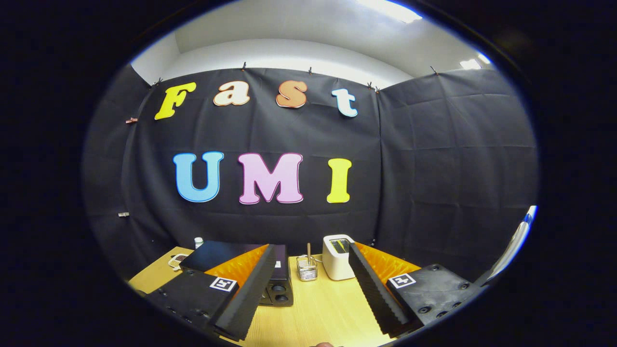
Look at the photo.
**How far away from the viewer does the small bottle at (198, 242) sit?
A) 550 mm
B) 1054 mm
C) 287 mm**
A)

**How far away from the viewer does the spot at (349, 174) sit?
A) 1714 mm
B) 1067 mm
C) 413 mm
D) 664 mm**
B)

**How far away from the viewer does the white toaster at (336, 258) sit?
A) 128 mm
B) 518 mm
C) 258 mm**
B)

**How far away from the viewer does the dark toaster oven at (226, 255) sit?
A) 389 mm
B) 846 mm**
A)

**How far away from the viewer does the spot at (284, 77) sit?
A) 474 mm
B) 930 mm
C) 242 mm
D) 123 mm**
B)

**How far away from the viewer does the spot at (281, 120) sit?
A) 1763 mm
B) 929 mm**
B)

